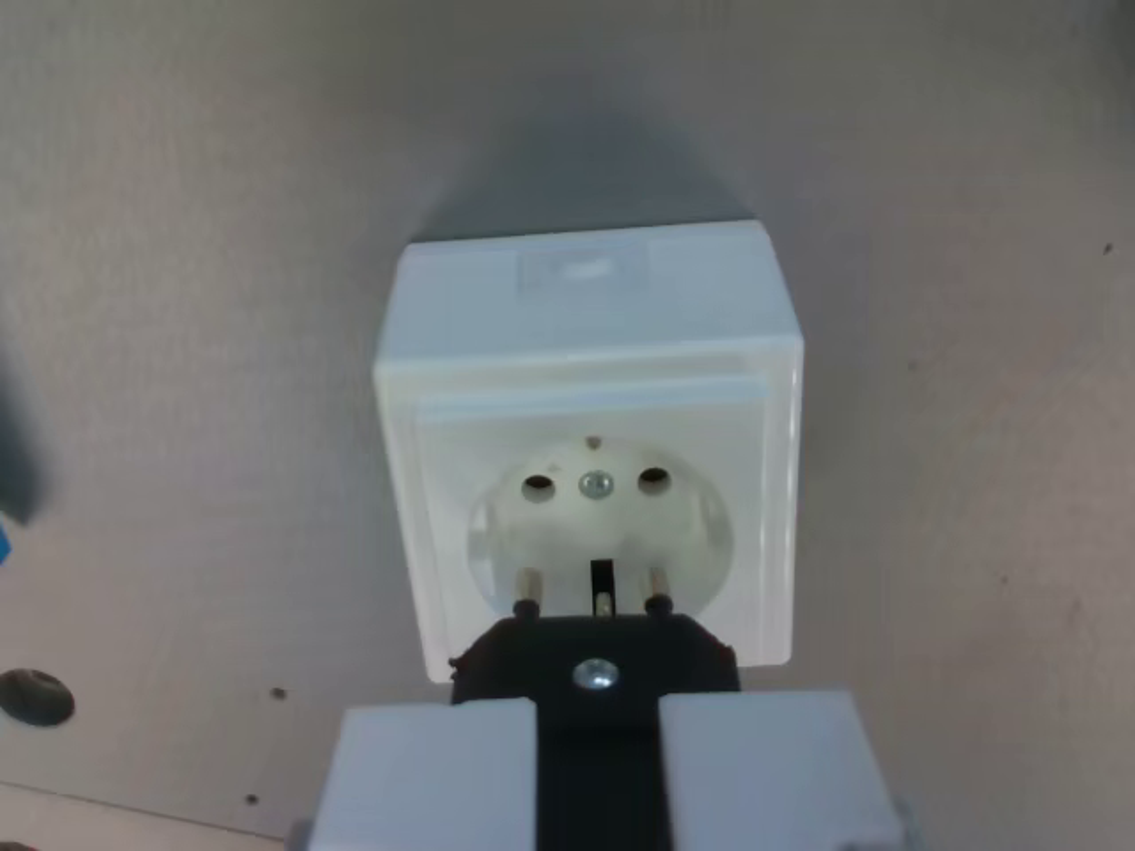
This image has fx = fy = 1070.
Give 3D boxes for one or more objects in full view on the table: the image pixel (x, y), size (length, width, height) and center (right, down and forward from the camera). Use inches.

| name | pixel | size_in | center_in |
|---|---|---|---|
| white power socket | [555, 406] | [2.3, 2.3, 2.0] | [0.2, 0.1, 7.1] |

